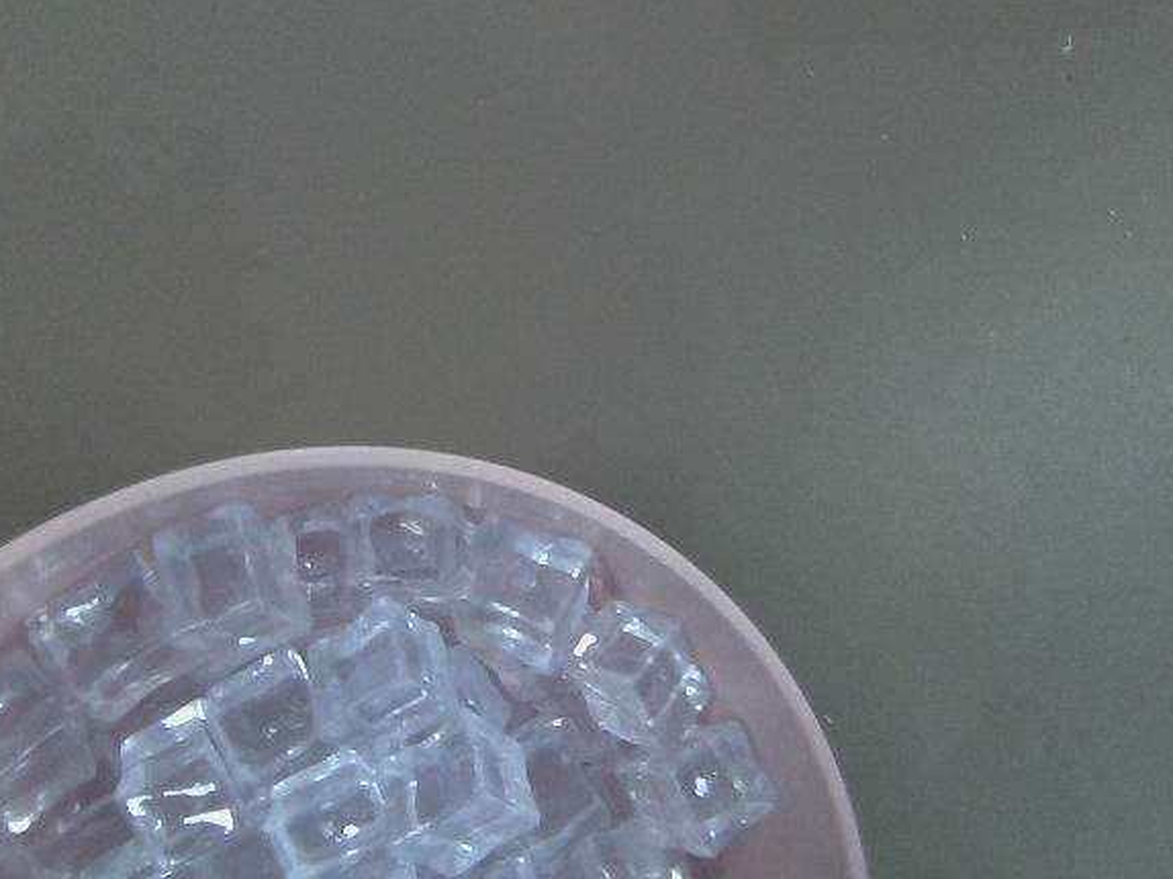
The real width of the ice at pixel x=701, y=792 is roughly 0.028m.
